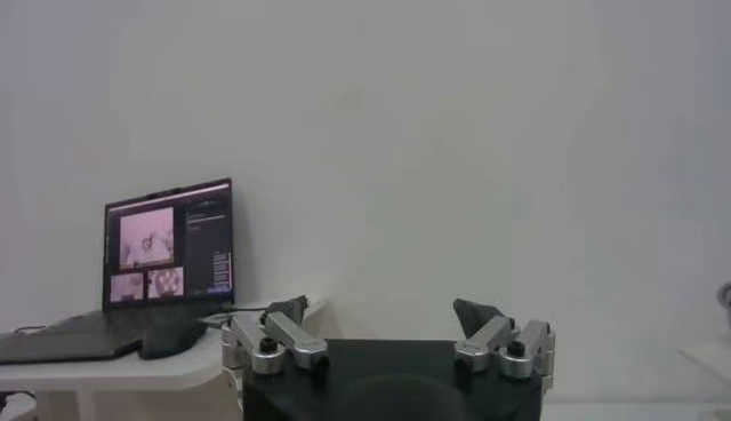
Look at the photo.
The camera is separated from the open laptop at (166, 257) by 764 millimetres.
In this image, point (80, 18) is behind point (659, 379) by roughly 367 millimetres.
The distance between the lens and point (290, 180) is 730 millimetres.
